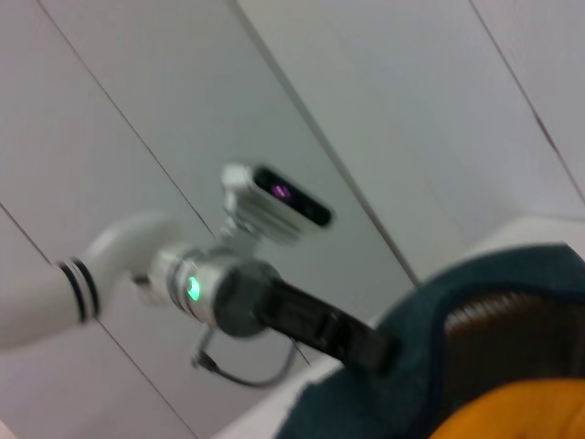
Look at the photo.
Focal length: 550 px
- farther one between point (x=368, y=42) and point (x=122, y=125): Point (x=122, y=125)
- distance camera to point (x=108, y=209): 4.3 feet
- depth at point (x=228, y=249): 1.4 feet
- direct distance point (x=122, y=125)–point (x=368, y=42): 2.3 feet
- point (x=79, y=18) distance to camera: 4.0 feet
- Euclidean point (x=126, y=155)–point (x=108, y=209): 0.4 feet
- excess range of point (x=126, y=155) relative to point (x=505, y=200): 1.7 feet
